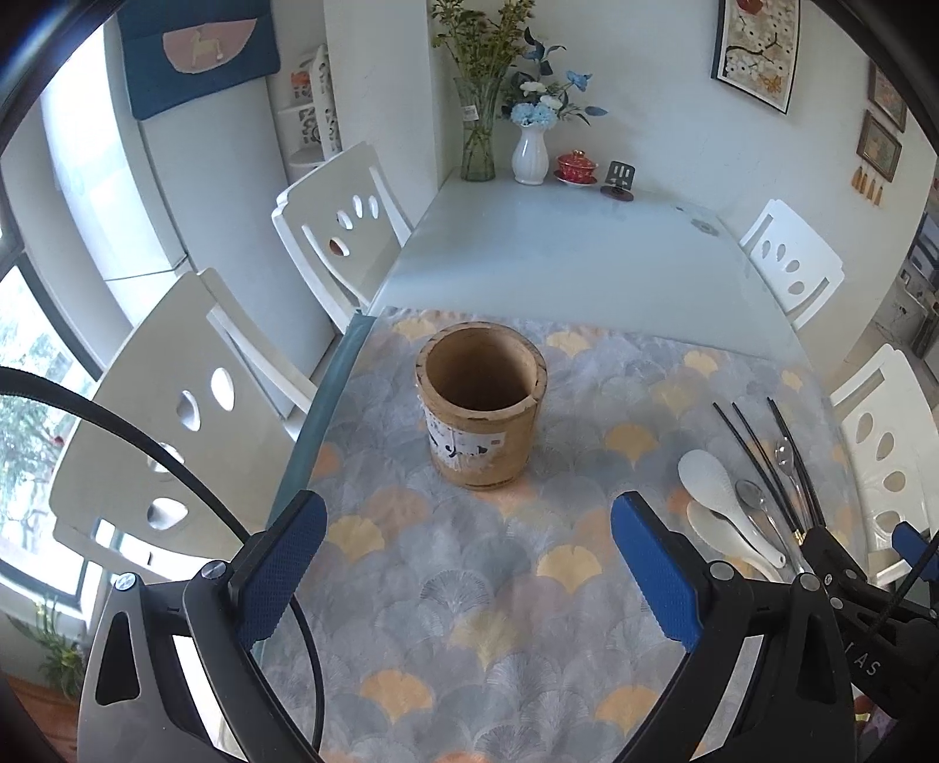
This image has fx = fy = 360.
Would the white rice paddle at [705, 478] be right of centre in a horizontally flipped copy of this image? no
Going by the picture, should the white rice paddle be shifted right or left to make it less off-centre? left
